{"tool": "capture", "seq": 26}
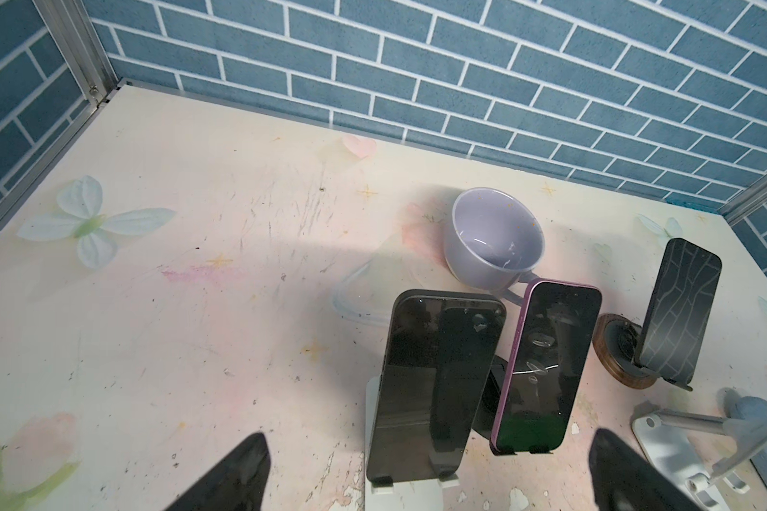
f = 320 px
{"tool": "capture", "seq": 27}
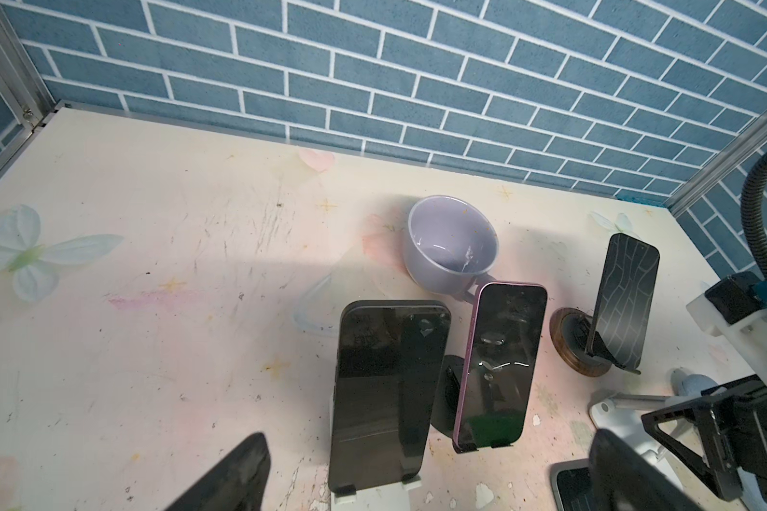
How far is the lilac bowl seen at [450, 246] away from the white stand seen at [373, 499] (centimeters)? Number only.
28.4
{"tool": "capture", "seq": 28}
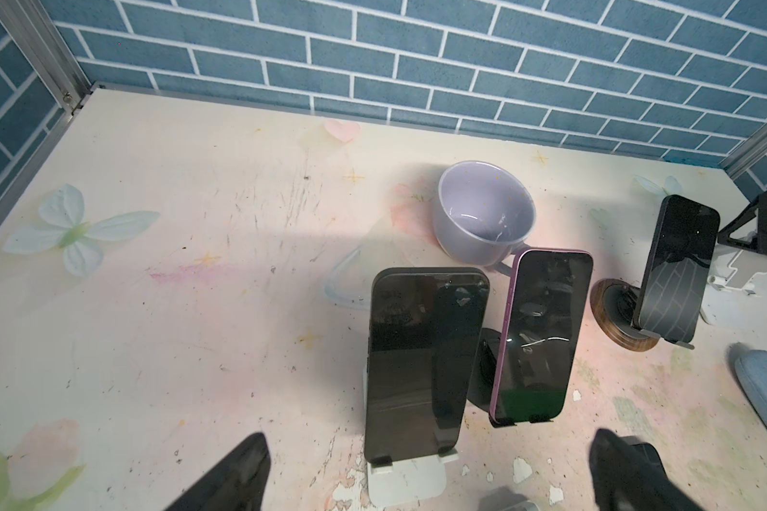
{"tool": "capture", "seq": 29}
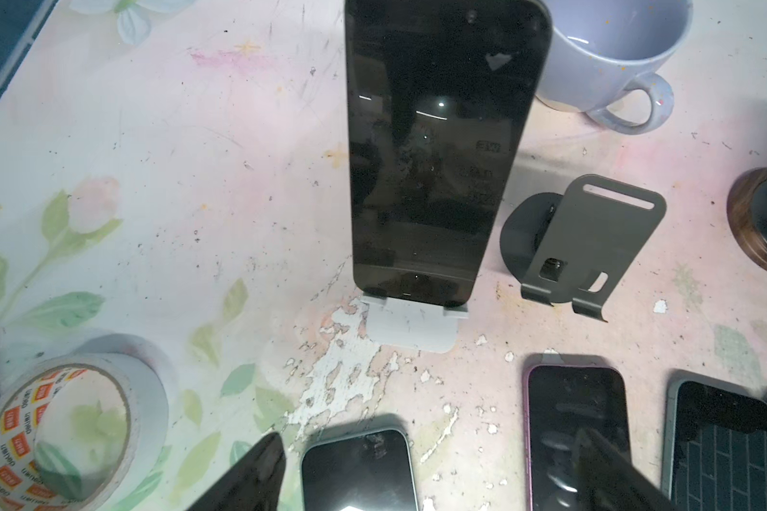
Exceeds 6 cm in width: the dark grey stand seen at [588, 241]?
Yes
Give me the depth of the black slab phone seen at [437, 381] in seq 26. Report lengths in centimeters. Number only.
21.0
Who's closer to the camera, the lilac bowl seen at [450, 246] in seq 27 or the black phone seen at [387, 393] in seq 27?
black phone
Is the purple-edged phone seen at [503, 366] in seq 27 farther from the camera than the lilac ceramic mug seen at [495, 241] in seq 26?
No
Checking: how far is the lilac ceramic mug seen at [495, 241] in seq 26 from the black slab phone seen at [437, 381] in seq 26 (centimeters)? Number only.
26.0
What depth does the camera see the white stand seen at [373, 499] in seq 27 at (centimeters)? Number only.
28.0
